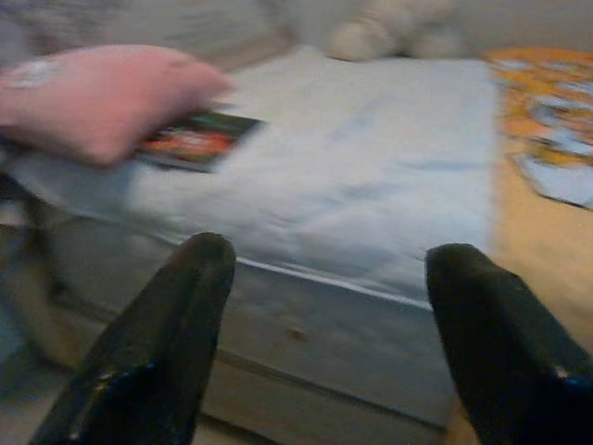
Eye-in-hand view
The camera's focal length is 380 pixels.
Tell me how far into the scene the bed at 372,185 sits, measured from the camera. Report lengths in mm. 523 mm.
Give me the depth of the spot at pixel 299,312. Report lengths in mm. 543 mm.
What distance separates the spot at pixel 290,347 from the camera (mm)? 587 mm.
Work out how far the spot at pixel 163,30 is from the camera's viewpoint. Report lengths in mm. 958 mm.
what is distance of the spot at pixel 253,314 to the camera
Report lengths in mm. 584 mm.
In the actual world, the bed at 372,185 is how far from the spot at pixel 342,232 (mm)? 84 mm.
